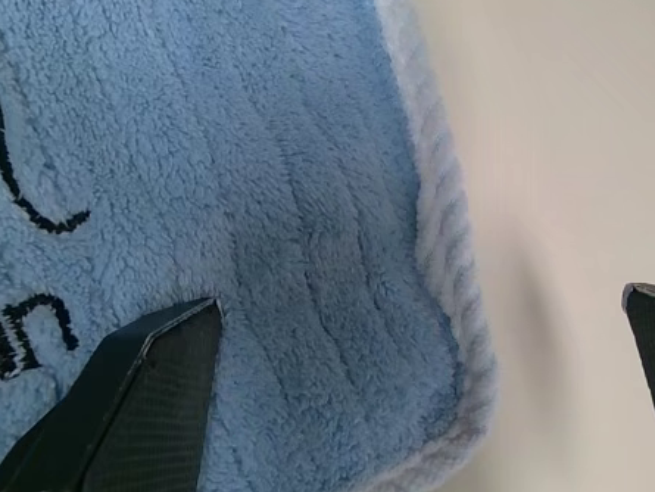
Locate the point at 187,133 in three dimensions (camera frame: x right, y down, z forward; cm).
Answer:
(-2.4, -1.9, 10.5)

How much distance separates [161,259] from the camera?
0.098 meters

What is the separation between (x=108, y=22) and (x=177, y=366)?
0.201 feet

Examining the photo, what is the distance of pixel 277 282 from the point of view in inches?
4.23

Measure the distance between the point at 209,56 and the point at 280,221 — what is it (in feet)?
0.108

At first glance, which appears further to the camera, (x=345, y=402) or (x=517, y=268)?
(x=517, y=268)

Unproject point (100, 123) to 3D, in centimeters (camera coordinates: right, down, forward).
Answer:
(-3.6, -2.0, 9.8)

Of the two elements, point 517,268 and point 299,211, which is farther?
point 517,268

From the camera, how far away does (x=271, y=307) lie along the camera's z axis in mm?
106

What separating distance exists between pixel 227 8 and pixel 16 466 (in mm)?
89

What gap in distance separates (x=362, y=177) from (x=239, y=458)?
6.0 cm

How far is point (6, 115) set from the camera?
0.300 feet

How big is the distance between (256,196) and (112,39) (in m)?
0.035

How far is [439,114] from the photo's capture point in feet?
0.444

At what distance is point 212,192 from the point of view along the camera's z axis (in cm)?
10.5

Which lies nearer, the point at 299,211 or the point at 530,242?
the point at 299,211

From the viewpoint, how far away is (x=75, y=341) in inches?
3.51

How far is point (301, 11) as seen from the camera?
12.5cm

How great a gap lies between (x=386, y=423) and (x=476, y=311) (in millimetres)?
34

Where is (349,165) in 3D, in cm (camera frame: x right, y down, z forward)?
(0.5, -1.6, 12.0)

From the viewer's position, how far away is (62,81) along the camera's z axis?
97 millimetres
